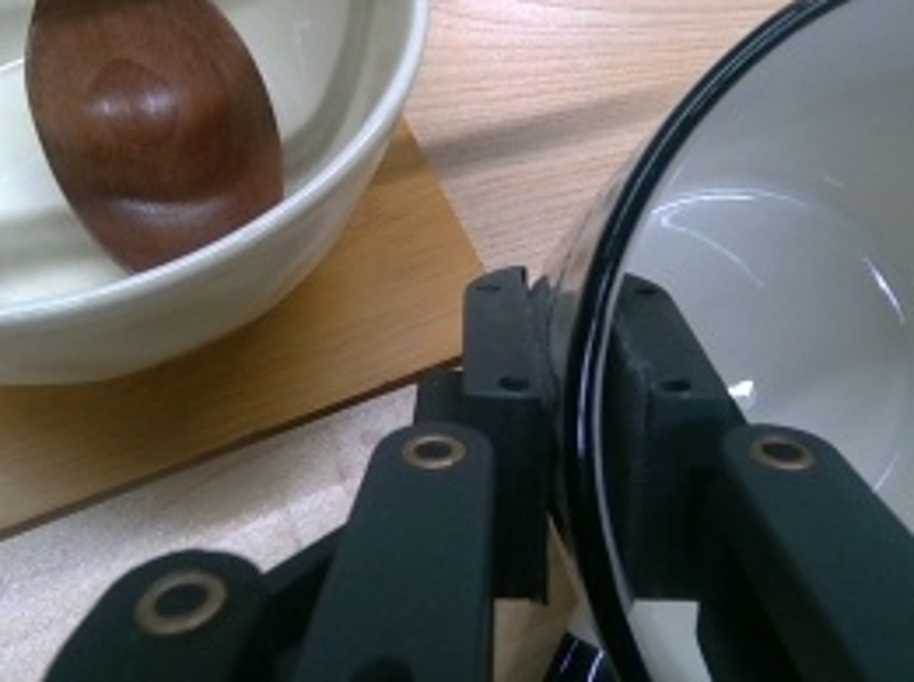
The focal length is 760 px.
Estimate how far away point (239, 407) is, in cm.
15.2
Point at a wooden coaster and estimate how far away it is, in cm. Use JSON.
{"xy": [1, 466], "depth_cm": 13.9}
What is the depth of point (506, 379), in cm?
8.2
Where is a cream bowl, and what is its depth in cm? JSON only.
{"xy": [92, 292], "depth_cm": 8.7}
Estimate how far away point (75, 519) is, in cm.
14.1
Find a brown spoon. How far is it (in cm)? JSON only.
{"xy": [148, 134], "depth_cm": 13.3}
